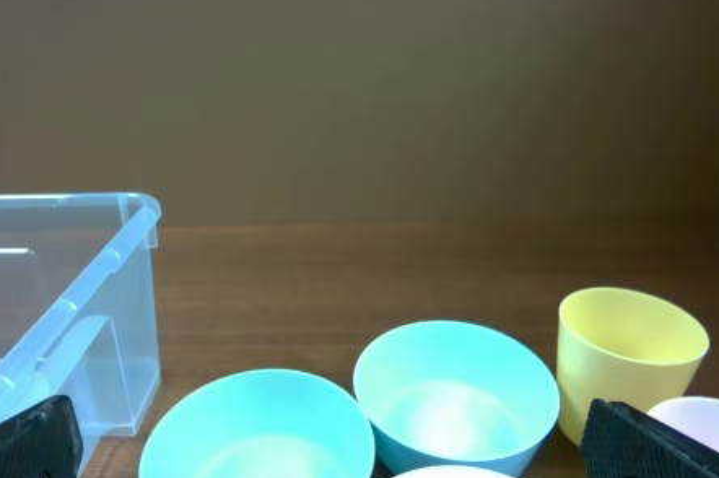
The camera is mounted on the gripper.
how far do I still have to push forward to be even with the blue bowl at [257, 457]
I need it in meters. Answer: 0.159 meters
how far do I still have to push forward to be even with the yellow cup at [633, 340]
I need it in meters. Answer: 0.207 meters
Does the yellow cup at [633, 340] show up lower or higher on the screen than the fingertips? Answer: higher
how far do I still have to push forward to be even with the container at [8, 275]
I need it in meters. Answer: 0.238 meters
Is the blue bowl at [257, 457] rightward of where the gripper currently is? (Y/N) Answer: N
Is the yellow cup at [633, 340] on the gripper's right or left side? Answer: right
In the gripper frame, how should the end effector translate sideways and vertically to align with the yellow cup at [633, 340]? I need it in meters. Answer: 0.184 meters right, 0.133 meters down
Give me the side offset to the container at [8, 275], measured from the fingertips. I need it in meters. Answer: 0.230 meters left
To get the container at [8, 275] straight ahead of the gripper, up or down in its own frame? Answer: down
